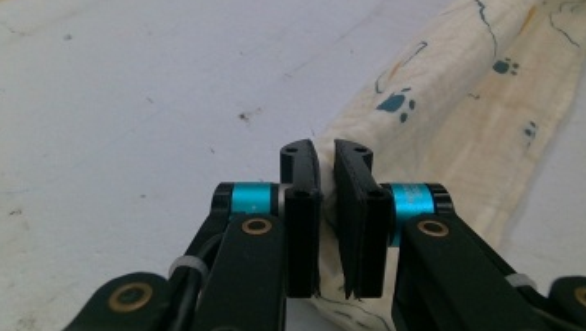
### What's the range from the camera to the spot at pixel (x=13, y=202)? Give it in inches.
About 6.4 in

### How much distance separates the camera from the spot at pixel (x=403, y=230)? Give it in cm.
About 7.2 cm

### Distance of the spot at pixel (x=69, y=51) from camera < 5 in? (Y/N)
N

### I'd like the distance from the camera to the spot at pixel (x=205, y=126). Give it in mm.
About 190 mm

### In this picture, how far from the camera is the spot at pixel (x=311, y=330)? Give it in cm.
About 12.5 cm

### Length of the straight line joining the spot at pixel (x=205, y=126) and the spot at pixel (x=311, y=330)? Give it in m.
About 0.115 m

